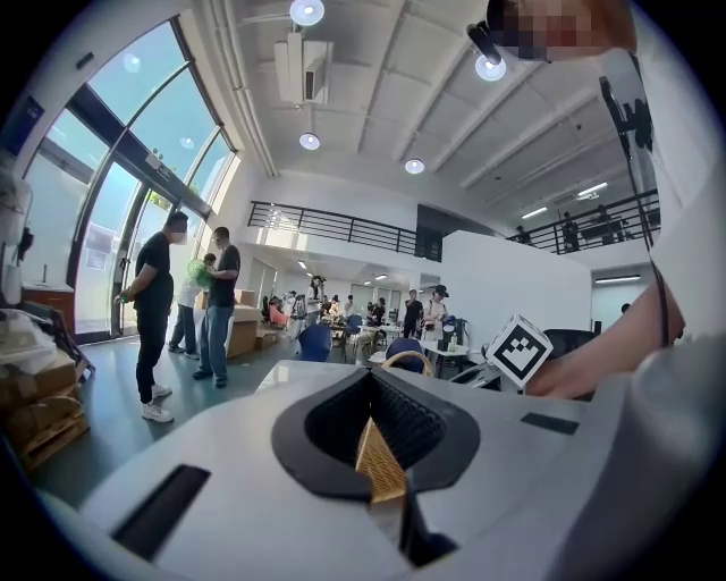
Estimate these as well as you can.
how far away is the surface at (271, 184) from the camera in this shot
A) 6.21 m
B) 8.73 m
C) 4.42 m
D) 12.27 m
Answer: C
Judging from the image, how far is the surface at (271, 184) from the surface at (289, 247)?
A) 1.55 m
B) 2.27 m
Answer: B
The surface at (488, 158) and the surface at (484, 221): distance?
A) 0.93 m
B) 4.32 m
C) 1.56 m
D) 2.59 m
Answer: D
